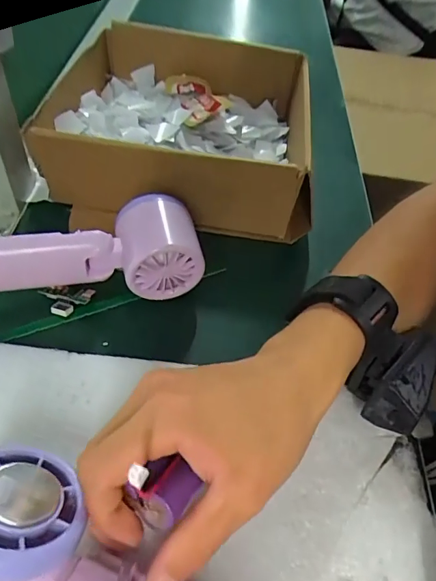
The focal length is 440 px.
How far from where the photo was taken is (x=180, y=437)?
18.2cm

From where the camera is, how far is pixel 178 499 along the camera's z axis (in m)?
0.19

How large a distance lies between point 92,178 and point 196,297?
0.12m

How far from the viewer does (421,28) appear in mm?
974

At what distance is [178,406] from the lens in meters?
0.18

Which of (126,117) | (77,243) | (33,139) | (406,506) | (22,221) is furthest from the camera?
(126,117)

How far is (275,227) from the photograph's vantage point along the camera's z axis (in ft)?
1.18

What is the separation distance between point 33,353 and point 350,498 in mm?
204

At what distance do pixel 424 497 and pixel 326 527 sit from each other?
62 mm

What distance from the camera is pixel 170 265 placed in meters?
0.30

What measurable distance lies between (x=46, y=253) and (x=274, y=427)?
177mm

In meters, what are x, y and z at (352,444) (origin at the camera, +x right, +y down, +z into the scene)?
(0.080, 0.092, 0.262)

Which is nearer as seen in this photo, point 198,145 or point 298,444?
point 298,444

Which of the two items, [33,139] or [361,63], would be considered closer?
[33,139]

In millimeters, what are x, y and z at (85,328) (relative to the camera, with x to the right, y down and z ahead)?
(-91, 26, 302)

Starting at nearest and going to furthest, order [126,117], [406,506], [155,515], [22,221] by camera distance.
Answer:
[155,515]
[406,506]
[22,221]
[126,117]

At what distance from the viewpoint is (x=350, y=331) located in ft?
0.80

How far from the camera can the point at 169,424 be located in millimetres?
180

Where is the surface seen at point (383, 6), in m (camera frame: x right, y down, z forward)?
(0.350, -0.602, 0.932)

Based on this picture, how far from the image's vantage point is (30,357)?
269 millimetres

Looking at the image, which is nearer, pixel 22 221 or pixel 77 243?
pixel 77 243

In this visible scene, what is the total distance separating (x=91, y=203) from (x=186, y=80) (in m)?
0.19

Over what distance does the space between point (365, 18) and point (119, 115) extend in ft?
2.99
